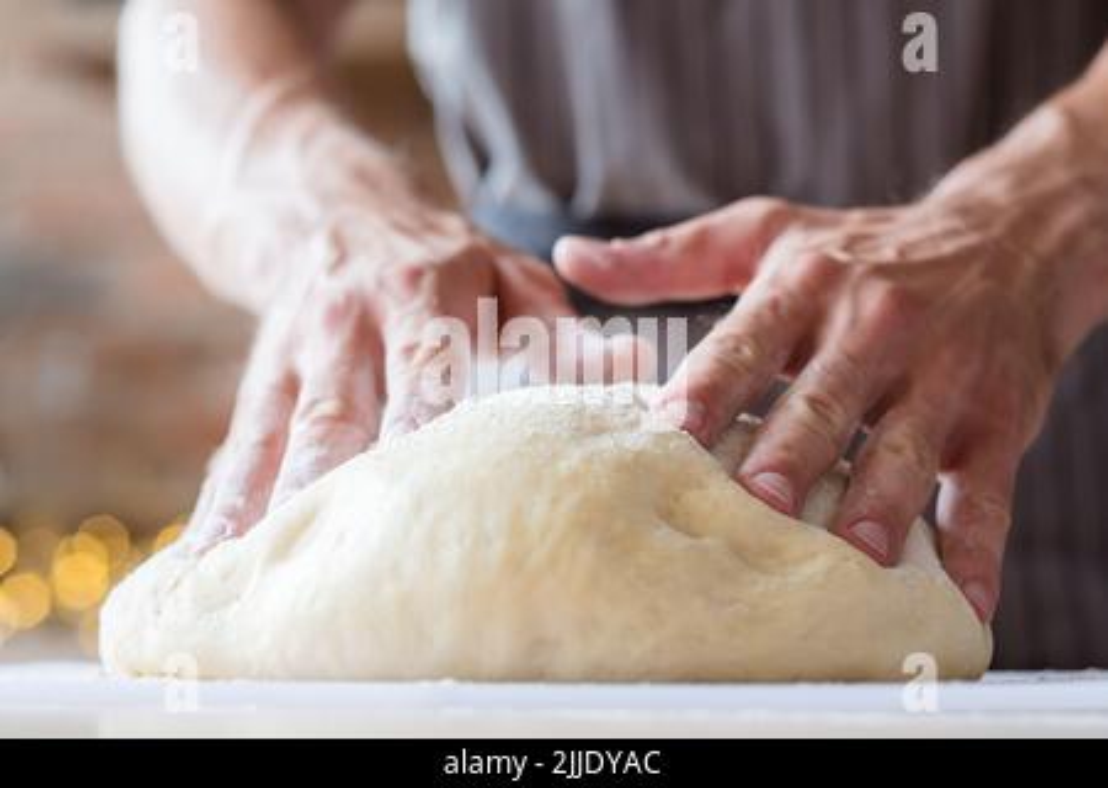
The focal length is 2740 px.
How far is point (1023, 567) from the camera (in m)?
1.304
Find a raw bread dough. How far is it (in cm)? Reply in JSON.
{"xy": [545, 565], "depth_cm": 90.4}
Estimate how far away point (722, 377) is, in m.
0.994
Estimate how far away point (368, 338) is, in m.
1.105
